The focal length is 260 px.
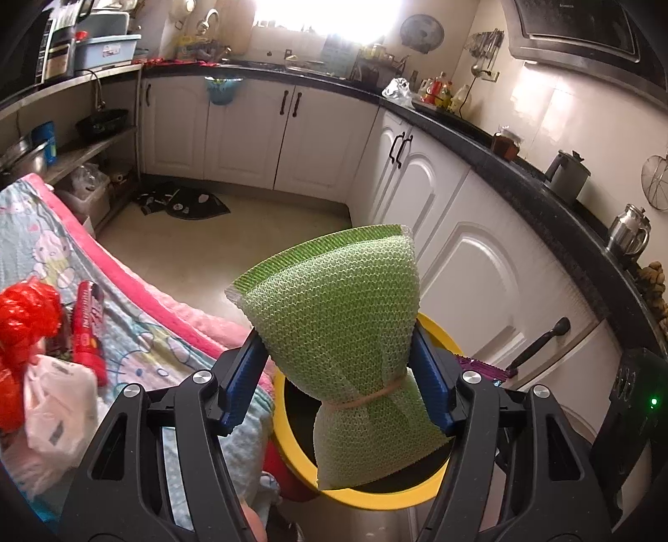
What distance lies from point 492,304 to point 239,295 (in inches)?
15.53

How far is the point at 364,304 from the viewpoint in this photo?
0.334 ft

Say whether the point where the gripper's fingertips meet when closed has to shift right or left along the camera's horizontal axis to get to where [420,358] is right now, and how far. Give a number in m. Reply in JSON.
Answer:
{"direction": "right", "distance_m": 0.034}

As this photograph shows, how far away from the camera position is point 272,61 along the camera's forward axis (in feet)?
4.072

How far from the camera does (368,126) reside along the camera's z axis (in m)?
1.123

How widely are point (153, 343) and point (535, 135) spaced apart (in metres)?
1.318

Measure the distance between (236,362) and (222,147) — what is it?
1.345 metres

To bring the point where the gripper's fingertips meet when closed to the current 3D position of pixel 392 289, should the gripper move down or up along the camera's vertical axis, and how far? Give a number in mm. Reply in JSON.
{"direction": "up", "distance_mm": 25}

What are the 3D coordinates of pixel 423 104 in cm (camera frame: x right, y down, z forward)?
(32.9, -58.5, 76.3)

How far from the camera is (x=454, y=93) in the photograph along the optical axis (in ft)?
3.898

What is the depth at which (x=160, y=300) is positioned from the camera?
0.688ft

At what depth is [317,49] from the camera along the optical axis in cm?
120.3

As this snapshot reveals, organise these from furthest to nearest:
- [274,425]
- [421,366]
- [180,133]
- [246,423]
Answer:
[180,133] → [274,425] → [246,423] → [421,366]

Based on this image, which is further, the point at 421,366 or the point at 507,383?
the point at 507,383

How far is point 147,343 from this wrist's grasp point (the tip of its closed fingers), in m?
0.163

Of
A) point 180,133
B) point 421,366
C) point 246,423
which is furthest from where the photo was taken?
point 180,133

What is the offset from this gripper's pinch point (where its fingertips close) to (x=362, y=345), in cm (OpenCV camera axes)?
(1.2, -0.2, -3.0)

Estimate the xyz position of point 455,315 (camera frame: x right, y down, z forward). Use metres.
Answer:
(0.233, 0.096, 0.447)

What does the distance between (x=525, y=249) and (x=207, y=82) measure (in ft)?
4.118

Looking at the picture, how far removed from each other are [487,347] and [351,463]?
0.353 metres

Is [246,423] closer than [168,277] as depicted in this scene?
Yes

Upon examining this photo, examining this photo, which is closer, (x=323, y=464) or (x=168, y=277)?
(x=323, y=464)

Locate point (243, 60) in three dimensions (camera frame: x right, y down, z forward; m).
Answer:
(-0.591, -1.341, 1.202)

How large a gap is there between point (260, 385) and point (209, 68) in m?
1.316

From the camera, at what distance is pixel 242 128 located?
3.548ft

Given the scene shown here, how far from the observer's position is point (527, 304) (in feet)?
0.946

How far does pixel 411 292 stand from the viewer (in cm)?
10.6
